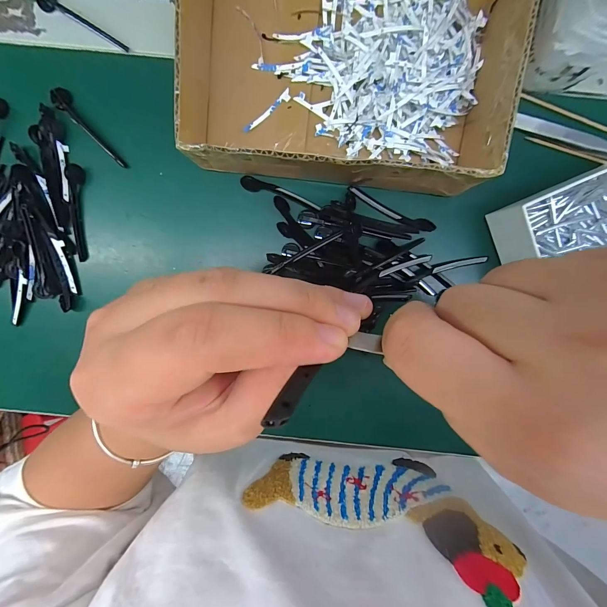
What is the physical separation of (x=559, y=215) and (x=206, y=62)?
0.954ft

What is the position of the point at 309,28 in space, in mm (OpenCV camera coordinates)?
(5, -198, 221)

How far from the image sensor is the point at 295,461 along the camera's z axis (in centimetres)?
23.6

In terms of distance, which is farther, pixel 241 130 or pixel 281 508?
pixel 241 130

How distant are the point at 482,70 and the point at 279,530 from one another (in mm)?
330

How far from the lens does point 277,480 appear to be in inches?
8.32

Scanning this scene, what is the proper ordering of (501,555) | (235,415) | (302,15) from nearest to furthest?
1. (235,415)
2. (501,555)
3. (302,15)

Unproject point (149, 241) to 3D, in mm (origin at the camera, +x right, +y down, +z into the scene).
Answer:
(-129, -52, 256)

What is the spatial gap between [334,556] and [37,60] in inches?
15.76

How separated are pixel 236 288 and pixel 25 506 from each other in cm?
24.8

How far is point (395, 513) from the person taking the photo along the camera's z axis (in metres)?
0.199

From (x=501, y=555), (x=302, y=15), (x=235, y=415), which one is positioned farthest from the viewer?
(x=302, y=15)

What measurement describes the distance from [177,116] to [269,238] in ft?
0.329

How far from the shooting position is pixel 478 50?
0.218 meters

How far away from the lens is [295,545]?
17.5 cm

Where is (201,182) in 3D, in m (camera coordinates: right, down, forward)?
(-0.082, -0.097, 0.246)

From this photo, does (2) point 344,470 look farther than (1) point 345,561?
Yes

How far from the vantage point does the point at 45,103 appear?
0.766 ft

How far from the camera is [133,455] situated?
0.576ft

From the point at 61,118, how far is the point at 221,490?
300 mm

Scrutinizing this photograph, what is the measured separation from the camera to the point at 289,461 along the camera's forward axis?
0.768 feet

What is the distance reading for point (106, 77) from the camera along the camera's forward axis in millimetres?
238
